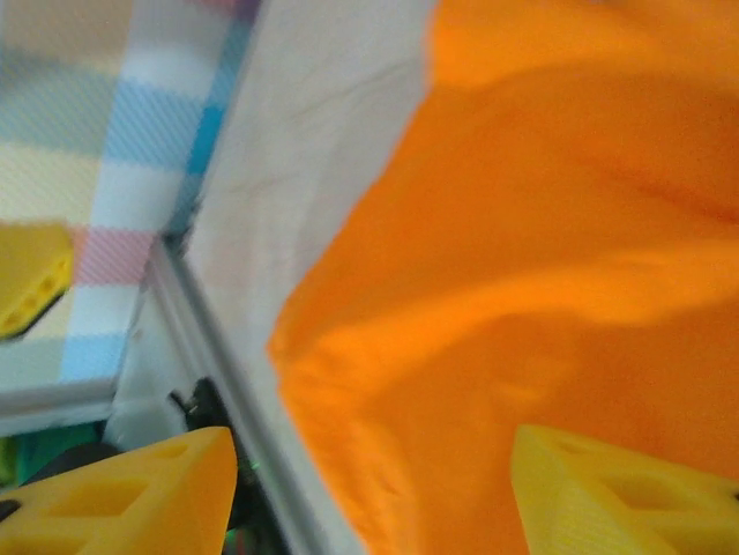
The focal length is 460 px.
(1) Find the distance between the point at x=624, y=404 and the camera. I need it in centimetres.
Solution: 16.0 centimeters
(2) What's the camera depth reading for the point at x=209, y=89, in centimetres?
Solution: 47.8 centimeters
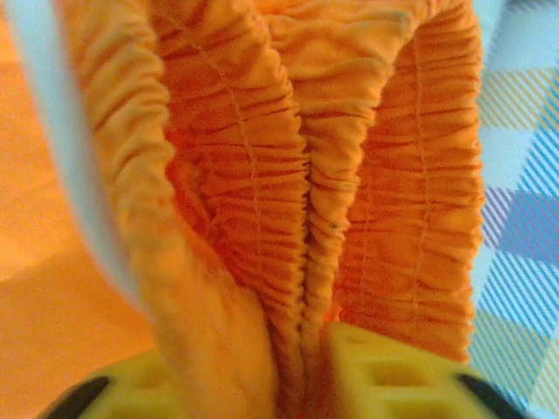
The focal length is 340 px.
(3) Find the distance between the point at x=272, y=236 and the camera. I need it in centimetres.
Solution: 7.7 centimeters
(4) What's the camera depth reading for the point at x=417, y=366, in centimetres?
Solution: 6.7 centimeters
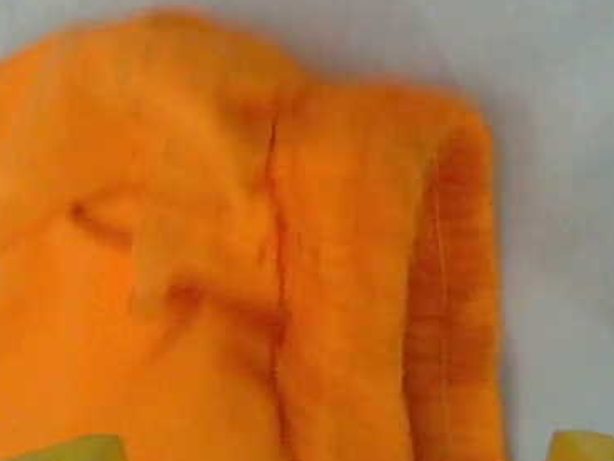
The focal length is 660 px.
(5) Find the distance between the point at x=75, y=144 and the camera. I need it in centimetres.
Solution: 19.7 centimeters
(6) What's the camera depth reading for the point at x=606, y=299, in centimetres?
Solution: 14.5 centimeters
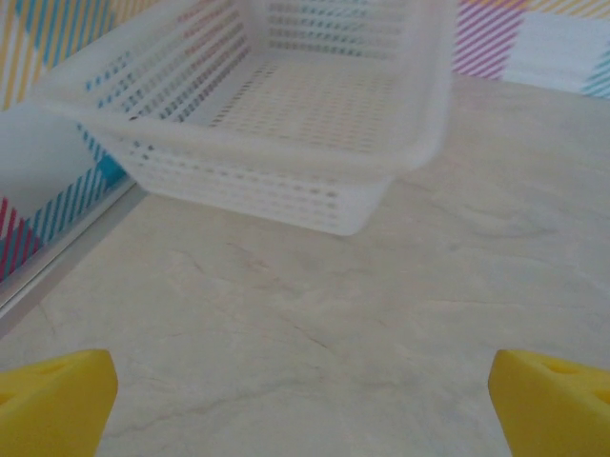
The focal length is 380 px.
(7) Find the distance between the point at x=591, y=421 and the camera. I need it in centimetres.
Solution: 6.3 centimeters
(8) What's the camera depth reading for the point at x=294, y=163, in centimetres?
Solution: 19.7 centimeters
